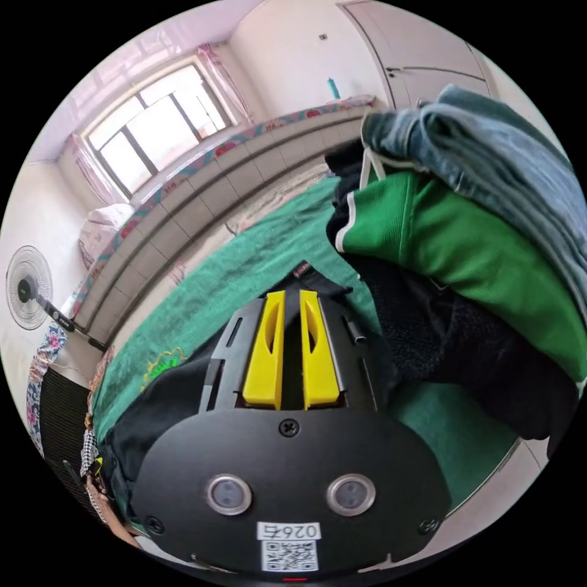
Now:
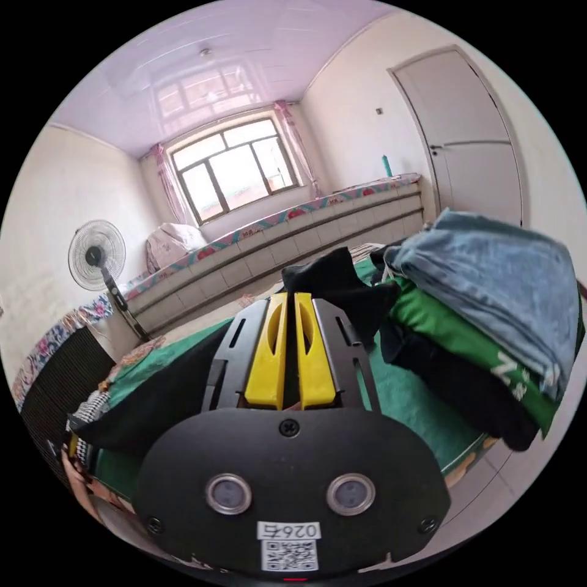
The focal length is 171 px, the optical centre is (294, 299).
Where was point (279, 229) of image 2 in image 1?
[207, 172]
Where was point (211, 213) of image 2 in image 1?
[140, 182]
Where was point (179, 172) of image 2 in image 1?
[97, 151]
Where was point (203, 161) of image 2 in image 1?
[121, 129]
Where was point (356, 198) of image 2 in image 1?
[298, 121]
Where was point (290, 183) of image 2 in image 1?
[222, 125]
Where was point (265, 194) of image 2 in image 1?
[195, 143]
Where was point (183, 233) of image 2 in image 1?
[111, 215]
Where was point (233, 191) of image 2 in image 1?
[161, 152]
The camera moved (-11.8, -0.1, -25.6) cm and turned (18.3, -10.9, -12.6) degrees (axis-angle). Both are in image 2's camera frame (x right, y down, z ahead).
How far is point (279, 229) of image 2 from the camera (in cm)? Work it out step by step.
Same point in image 1: (207, 172)
Lens distortion: too large to triangulate
Depth ≈ 181.9 cm
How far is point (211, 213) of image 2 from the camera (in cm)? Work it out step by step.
Same point in image 1: (140, 182)
Lens distortion: too large to triangulate
Depth ≈ 371.5 cm
